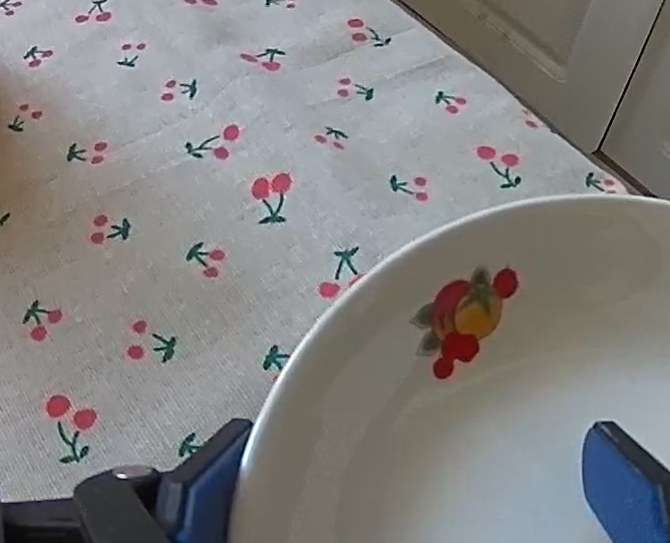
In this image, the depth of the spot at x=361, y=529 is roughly 145 mm.
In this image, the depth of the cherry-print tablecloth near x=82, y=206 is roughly 213 mm.
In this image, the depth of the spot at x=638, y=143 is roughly 810 mm.
